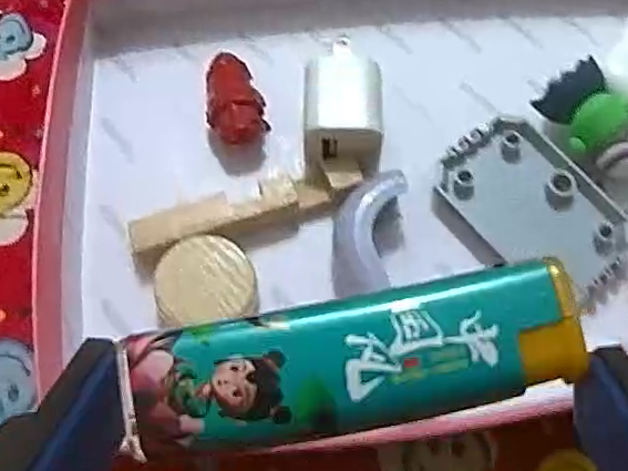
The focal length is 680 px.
Would turning the camera to the right make the shallow pink-rimmed cardboard tray at x=466, y=20 drift toward the edge of the frame?
no
If the figurine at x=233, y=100 and the teal cylindrical lighter were packed in a box in reverse order from how the photo shows them, which side would the figurine be on, right or left?
right
Which edge of the photo, left or right, is the shallow pink-rimmed cardboard tray at x=466, y=20 nearer to?
right
If the figurine were moved slightly rightward in the frame, would it get farther from the teal cylindrical lighter in the image?
no
If you read the image row by row starting at the top edge, which of the teal cylindrical lighter or the figurine comes up first?
the figurine
A gripper starting at the camera moves straight at a fixed speed. Which of the teal cylindrical lighter or the figurine takes less time to reach?
the teal cylindrical lighter
